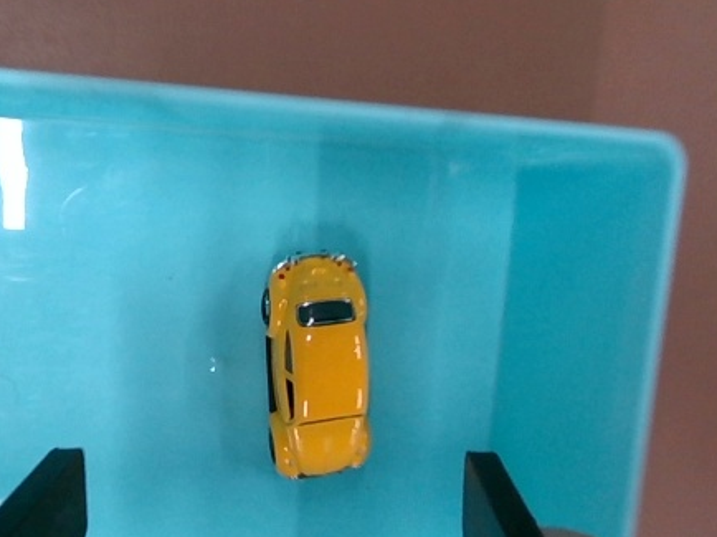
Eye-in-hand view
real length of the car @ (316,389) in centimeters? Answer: 9.6
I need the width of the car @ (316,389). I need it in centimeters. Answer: 4.4
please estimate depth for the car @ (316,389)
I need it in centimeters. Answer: 27.1
